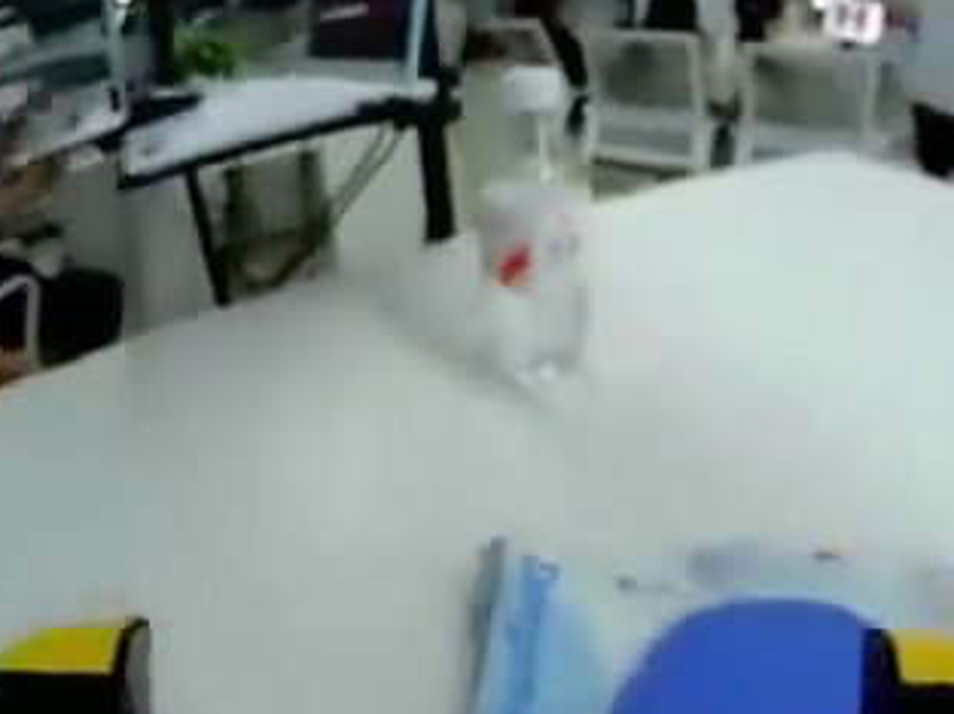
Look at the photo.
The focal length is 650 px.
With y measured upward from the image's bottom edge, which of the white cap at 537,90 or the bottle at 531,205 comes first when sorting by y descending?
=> the white cap
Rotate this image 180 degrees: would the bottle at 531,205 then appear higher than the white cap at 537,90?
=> yes
